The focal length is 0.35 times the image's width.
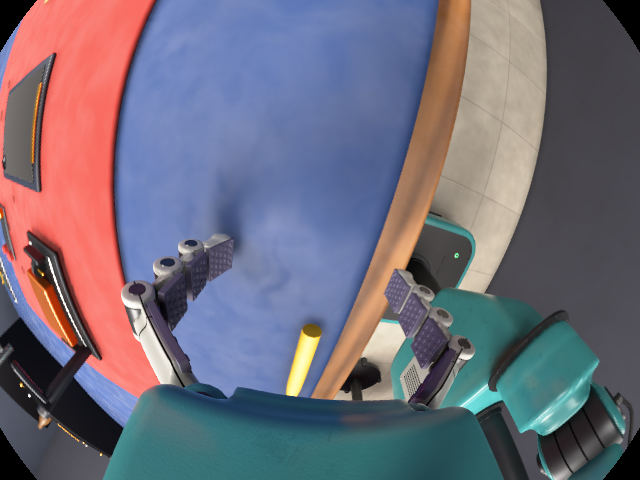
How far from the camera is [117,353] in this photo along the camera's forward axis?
0.691 ft

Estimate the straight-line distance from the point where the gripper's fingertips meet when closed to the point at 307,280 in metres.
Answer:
0.013

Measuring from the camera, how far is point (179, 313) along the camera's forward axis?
85 mm

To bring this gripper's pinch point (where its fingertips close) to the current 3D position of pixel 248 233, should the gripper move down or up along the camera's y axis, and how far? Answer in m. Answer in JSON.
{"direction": "up", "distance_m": 0.022}

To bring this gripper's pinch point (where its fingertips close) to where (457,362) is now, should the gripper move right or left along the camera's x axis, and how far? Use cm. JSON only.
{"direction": "right", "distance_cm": 7.0}

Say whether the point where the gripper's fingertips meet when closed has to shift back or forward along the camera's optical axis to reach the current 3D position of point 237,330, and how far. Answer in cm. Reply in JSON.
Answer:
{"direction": "forward", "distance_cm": 2.9}

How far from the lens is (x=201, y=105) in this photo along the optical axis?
111 millimetres

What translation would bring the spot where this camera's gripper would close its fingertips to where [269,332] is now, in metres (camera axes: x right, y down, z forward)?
(-0.037, 0.062, 0.028)

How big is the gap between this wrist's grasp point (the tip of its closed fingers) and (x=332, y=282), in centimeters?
2.1

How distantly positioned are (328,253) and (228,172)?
8.4 cm

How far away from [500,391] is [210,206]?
1.350 feet

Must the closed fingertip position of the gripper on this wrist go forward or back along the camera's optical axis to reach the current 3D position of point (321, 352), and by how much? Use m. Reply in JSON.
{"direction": "forward", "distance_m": 0.037}

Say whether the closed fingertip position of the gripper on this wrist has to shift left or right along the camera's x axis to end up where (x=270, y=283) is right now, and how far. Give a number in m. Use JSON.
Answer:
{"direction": "left", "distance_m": 0.030}

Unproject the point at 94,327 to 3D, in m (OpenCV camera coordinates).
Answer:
(-0.339, 0.132, 0.194)

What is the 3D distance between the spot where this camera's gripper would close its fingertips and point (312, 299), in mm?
30

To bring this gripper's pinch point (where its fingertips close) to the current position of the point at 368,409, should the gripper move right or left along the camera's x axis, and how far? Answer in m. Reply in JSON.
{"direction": "right", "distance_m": 0.018}

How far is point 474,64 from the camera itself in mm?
640

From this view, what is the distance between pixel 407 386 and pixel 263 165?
0.518 m

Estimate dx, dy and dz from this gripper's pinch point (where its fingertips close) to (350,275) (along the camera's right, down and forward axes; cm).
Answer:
(2.8, 0.7, 0.5)

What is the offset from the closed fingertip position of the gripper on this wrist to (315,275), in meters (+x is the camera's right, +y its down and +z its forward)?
(0.003, 0.007, 0.006)
